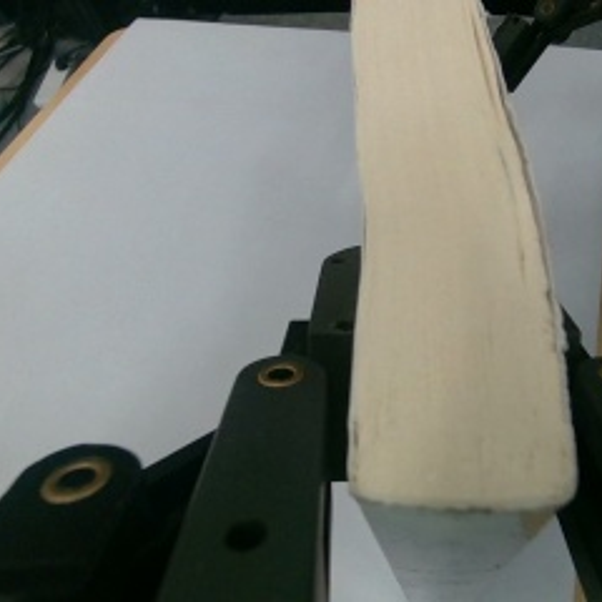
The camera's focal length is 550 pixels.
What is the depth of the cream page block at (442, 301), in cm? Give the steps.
Real size ≈ 2.6 cm
Edge pixels: (359, 301), (558, 301)
Size in pixels = 558 - 359 = 199 px
Distance = focal length × real size / size in pixels = 550 × 2.6 / 199 = 7.2 cm
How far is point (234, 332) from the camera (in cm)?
35.9
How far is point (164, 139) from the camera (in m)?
0.473
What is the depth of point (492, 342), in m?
0.068
